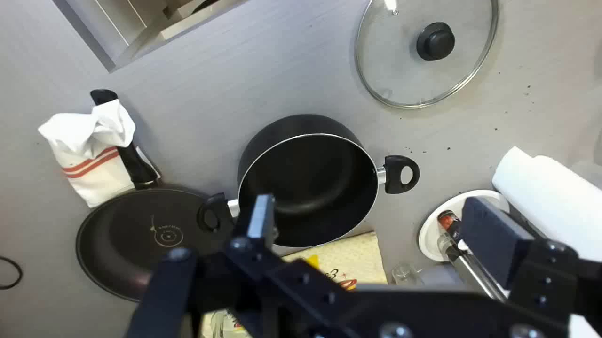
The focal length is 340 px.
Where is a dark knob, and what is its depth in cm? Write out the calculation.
Position in the image: (435, 42)
Opposite edges: (427, 26), (443, 58)
Size in the image = sqrt((443 - 427)^2 + (58 - 26)^2) = 36 px
True size ≈ 5.9 cm
Distance = focal length * true size / size in the image = 340 * 5.9 / 36 = 55.7 cm
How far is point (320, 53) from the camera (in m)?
0.57
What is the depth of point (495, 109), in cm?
69.1
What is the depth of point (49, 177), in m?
0.61
